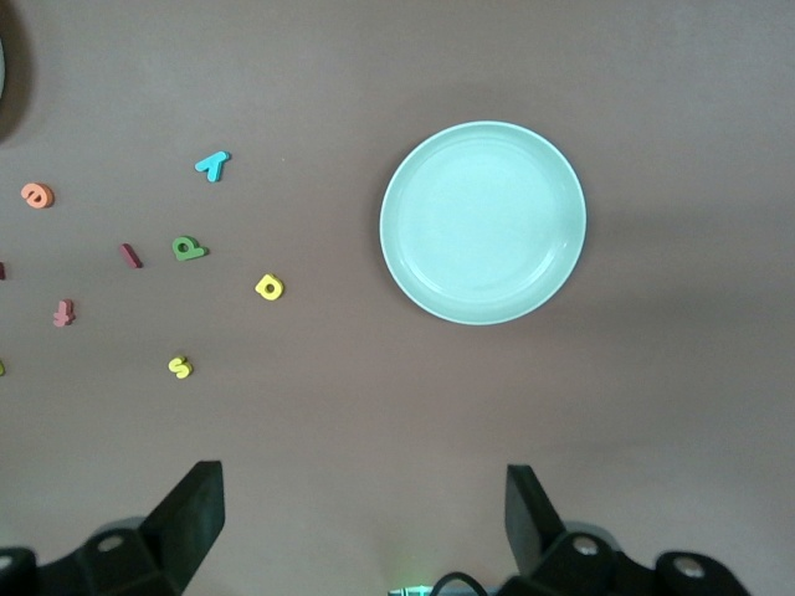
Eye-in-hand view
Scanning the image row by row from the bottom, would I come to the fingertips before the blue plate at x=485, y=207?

Yes.

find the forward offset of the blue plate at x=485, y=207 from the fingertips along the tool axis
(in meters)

Approximately 0.329 m.

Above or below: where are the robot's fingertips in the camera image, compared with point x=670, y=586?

In the camera image, the robot's fingertips are above point x=670, y=586.

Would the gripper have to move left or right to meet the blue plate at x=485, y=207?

That's right.

